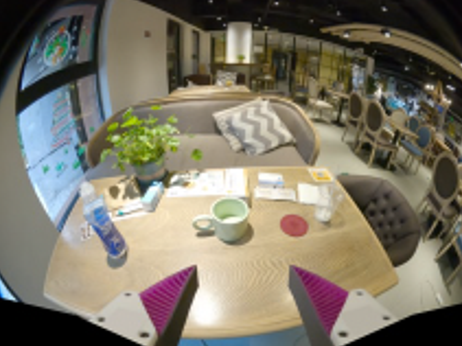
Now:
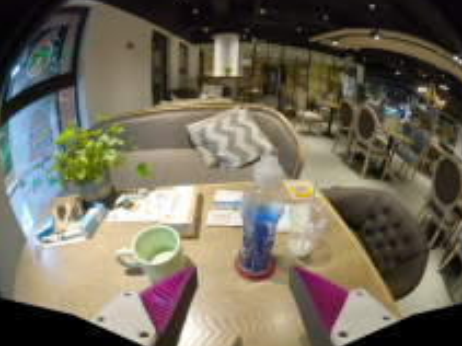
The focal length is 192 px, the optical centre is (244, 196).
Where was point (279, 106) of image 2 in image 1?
[290, 92]
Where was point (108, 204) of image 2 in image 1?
[165, 183]
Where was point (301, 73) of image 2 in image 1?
[311, 60]
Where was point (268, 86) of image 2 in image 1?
[278, 72]
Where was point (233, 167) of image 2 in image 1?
[257, 153]
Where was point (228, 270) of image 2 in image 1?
[276, 229]
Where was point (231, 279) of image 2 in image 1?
[279, 235]
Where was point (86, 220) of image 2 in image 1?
[149, 196]
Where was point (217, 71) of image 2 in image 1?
[230, 58]
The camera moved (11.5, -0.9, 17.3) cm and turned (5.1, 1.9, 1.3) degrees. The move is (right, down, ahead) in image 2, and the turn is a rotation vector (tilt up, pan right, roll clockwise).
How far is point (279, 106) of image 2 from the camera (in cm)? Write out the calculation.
Same point in image 1: (290, 92)
Lens distortion: too large to triangulate
Estimated depth ≈ 543.1 cm
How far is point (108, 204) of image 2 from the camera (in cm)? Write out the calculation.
Same point in image 1: (165, 183)
Lens distortion: too large to triangulate
Estimated depth ≈ 52.1 cm
